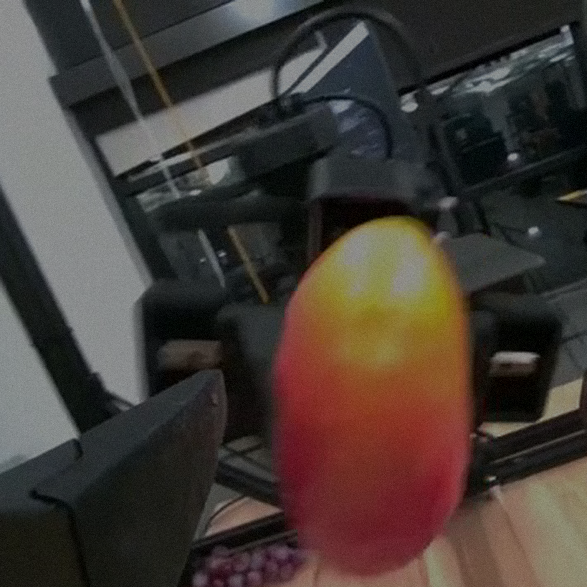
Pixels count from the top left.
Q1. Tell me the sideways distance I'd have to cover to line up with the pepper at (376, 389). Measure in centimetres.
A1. Left by 0.7 centimetres.

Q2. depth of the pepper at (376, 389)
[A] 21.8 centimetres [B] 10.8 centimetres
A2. B

